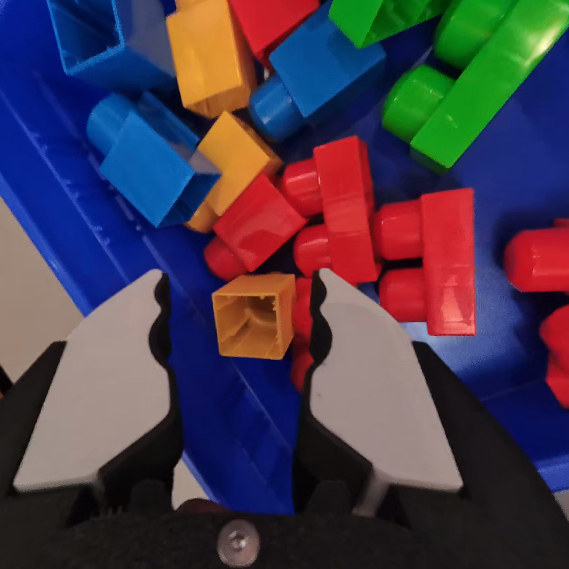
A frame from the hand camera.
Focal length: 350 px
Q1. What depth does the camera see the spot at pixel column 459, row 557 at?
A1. 5.2 cm

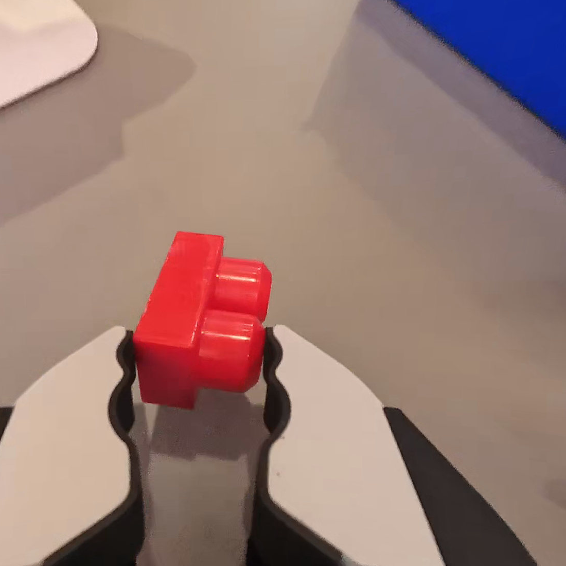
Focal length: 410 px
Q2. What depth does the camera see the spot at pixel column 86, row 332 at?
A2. 17.3 cm

